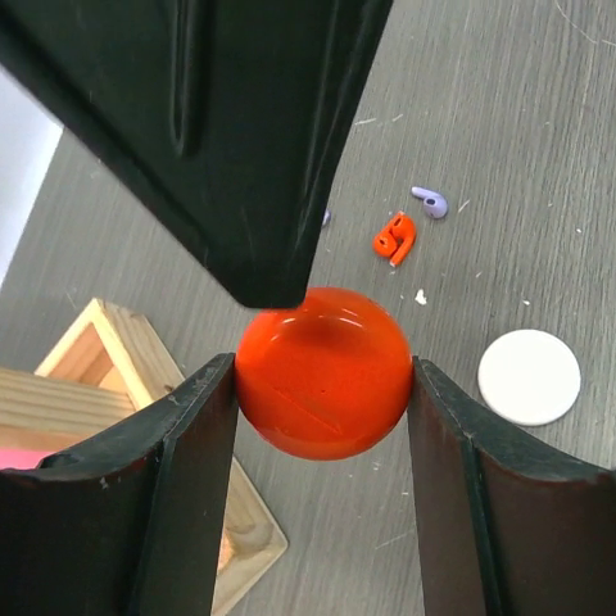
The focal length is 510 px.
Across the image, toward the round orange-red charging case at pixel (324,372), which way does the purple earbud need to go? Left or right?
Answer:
left
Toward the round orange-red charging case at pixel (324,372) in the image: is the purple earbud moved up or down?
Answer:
down
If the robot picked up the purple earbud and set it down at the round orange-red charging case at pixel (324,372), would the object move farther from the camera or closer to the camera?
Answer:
closer
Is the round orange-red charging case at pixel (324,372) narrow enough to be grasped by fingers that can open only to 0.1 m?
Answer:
yes
